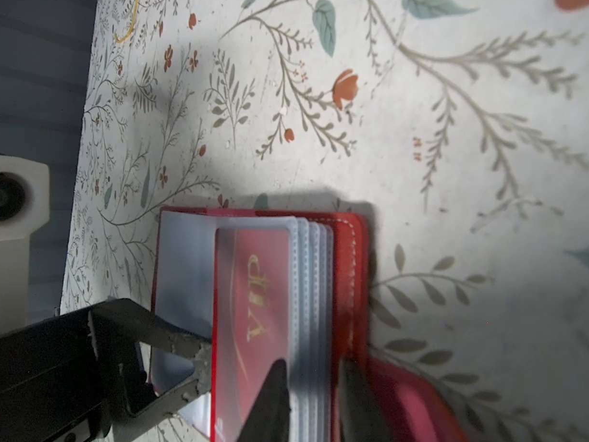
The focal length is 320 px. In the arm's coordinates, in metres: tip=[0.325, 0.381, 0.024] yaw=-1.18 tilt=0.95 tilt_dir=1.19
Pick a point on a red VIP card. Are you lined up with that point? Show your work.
Red VIP card: pixel (253, 251)
Spot straight below the gripper: (319, 379)
Gap right in the picture ≈ -0.019 m
Gap up in the picture ≈ 0.035 m
Picture right, in the arm's axes = (cos(yaw), sin(yaw)) = (cos(-1.18), sin(-1.18)) = (0.381, -0.925)
Picture up, in the arm's axes = (-sin(yaw), cos(yaw)) = (0.925, 0.381)
Move = gap right × picture right + gap up × picture up = -0.019 × (0.381, -0.925) + 0.035 × (0.925, 0.381) = (0.025, 0.031) m
New position = tip + move = (0.325, 0.381) + (0.025, 0.031) = (0.350, 0.412) m
Distance to move = √(0.025² + 0.031²) = 0.040 m
Lined up (within 0.02 m)? 0.040 ≥ 0.02, so no
